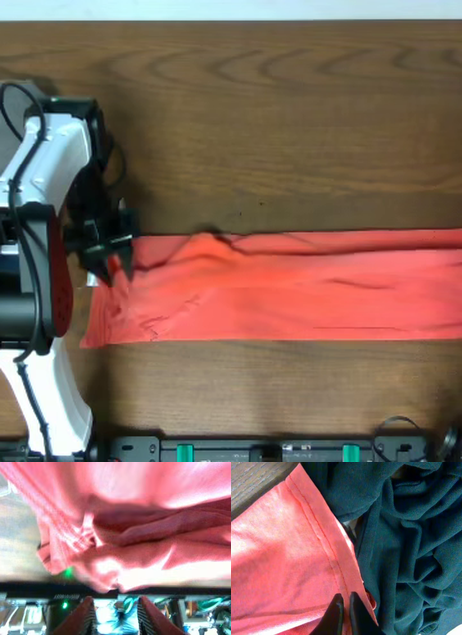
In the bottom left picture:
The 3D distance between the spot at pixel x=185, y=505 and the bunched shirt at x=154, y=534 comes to 3.3 cm.
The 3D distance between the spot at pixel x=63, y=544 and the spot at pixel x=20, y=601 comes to 20.7 cm.
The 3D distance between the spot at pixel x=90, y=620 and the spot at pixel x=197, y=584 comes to 33.1 cm.
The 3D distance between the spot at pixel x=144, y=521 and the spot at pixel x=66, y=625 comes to 9.6 cm.
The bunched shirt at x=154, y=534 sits 13.4 cm from the camera.
